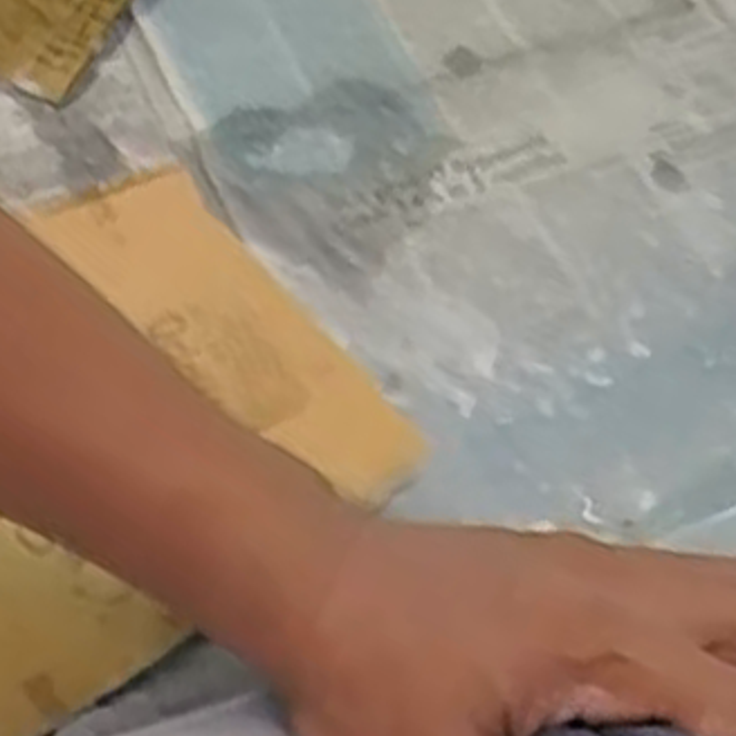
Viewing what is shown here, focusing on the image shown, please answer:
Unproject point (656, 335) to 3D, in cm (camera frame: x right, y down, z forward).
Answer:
(11.2, -1.3, 58.7)

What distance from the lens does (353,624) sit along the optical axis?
41.0 centimetres

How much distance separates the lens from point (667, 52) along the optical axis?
647 millimetres

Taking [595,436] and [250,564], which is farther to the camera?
[595,436]

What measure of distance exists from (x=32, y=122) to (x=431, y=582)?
26.8cm

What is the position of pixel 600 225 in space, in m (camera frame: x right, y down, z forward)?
(0.094, -0.058, 0.604)

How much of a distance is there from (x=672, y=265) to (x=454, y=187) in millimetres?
92

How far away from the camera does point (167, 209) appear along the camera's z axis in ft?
1.867

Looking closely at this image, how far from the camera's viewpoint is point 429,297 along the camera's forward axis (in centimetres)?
57.9

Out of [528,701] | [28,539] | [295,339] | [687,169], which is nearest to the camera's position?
[528,701]

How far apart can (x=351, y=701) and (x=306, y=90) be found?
28.9 centimetres

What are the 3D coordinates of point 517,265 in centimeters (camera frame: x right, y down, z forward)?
(5.9, -4.0, 58.8)

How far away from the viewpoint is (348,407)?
55.1cm

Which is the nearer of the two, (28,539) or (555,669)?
(555,669)

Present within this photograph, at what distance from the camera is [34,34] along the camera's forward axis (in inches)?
23.31

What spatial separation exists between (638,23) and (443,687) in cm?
35.0

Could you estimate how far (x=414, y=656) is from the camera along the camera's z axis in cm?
40.7

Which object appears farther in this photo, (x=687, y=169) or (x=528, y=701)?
(x=687, y=169)

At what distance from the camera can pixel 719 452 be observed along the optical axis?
22.01 inches

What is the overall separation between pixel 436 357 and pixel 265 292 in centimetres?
6.9

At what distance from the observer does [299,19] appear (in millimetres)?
624

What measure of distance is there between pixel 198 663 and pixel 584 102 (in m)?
0.288

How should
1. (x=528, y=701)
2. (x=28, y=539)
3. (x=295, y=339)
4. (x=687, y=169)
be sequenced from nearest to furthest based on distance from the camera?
(x=528, y=701) → (x=28, y=539) → (x=295, y=339) → (x=687, y=169)
